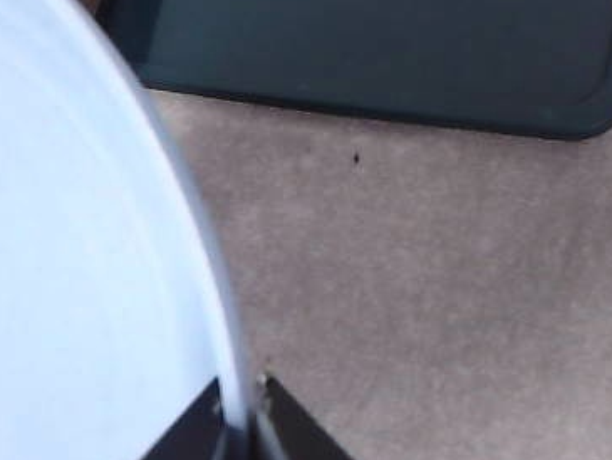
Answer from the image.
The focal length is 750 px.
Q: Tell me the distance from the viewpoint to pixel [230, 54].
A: 38.2 centimeters from the camera.
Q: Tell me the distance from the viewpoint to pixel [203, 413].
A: 11.1 centimeters from the camera.
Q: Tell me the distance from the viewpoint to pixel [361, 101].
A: 35.0 centimeters from the camera.
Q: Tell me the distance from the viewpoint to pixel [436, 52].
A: 35.3 centimeters from the camera.
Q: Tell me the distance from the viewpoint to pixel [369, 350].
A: 32.3 centimeters from the camera.
